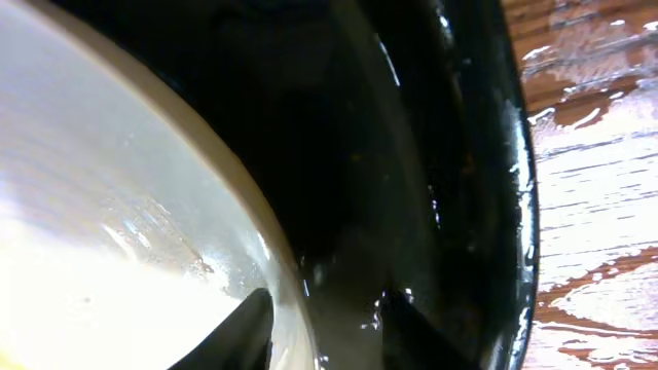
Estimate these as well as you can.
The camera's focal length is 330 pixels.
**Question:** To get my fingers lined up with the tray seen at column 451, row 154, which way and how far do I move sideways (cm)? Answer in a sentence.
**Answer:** The side-to-side move that centers the gripper on the tray seen at column 451, row 154 is 2.7 cm right.

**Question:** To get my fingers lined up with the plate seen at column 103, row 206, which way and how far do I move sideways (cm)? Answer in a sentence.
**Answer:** The side-to-side move that centers the gripper on the plate seen at column 103, row 206 is 6.0 cm left.

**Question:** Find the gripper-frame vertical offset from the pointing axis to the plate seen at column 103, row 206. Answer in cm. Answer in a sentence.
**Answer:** The gripper's vertical error to the plate seen at column 103, row 206, expressed in its own frame, is 2.9 cm up.

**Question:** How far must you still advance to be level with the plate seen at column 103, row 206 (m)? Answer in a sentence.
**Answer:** To be level with the plate seen at column 103, row 206, the gripper must still advance 0.007 m.

